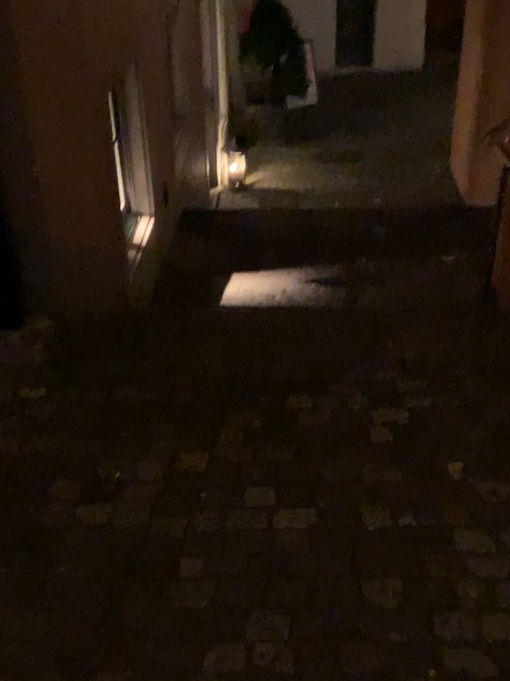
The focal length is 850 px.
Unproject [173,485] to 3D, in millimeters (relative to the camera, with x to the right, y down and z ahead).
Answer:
(-216, 381, 2213)

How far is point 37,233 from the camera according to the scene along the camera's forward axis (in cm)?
308

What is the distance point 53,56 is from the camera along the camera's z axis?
310 centimetres

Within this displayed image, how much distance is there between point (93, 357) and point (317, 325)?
2.74 ft

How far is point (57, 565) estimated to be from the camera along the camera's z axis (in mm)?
1912

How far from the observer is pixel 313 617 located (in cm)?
172

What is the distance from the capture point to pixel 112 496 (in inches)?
85.1

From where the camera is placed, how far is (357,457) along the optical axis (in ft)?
7.62

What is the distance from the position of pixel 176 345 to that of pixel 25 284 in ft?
1.98

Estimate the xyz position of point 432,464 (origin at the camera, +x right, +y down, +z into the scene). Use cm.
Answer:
(48, 34, 227)

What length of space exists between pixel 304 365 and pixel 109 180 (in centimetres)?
153

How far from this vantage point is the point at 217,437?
8.00 feet

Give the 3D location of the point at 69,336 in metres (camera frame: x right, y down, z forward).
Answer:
(-0.69, -0.01, 3.17)

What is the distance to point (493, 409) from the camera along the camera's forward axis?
2555 mm

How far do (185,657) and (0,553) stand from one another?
1.83 feet

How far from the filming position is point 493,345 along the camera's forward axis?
299 centimetres
